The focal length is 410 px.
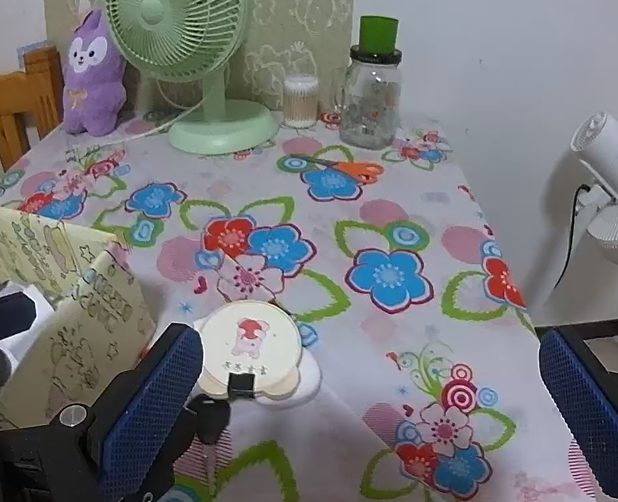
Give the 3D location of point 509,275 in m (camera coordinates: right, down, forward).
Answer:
(0.197, 0.027, 0.371)

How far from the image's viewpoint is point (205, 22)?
39.7cm

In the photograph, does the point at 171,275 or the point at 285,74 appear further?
the point at 285,74

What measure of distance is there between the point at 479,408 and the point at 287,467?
14.1 centimetres

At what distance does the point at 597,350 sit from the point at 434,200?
3.574ft

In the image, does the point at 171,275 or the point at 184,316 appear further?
the point at 171,275

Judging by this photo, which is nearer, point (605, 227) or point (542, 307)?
point (605, 227)

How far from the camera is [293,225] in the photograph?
427 mm

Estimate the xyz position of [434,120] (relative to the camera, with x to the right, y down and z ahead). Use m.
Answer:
(0.216, -0.228, 0.662)

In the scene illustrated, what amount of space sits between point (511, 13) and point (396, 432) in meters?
0.647

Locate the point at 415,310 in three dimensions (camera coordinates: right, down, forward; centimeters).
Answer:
(9.0, 5.2, 33.9)

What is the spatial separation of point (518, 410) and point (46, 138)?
30.89 inches

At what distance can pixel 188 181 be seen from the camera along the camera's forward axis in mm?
495

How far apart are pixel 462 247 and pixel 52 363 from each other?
376 mm

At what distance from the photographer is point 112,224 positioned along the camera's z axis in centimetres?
42.3

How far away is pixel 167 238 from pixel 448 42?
0.529 m

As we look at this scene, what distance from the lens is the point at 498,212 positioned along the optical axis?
2.599 feet

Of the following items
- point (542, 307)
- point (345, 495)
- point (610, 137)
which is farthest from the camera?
point (542, 307)

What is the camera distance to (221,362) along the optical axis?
264mm

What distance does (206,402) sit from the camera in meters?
0.269

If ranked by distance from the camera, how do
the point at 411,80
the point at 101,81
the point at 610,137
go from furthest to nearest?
the point at 411,80 > the point at 101,81 > the point at 610,137

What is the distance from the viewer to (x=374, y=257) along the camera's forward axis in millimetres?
391

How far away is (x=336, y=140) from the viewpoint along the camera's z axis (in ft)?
1.933
